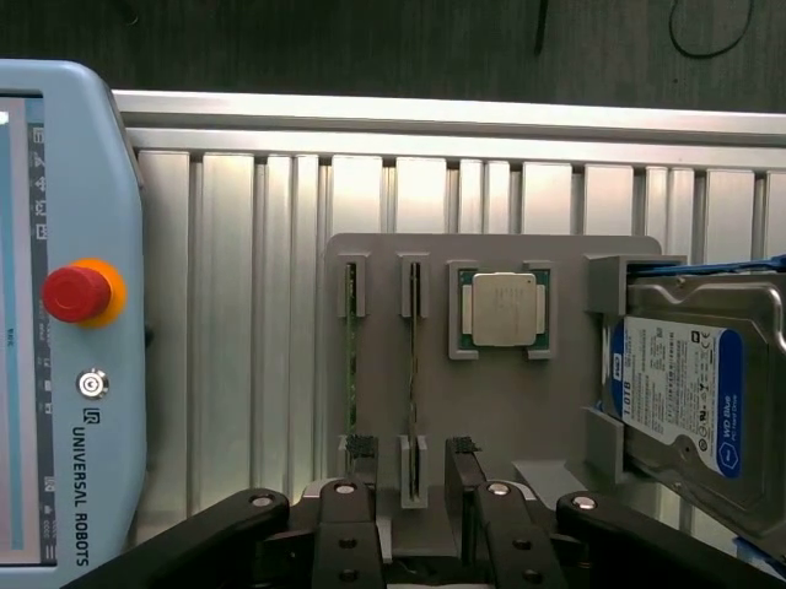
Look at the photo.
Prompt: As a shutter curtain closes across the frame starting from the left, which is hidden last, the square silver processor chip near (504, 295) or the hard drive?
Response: The hard drive

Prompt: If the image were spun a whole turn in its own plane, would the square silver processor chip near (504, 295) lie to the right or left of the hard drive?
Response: Left

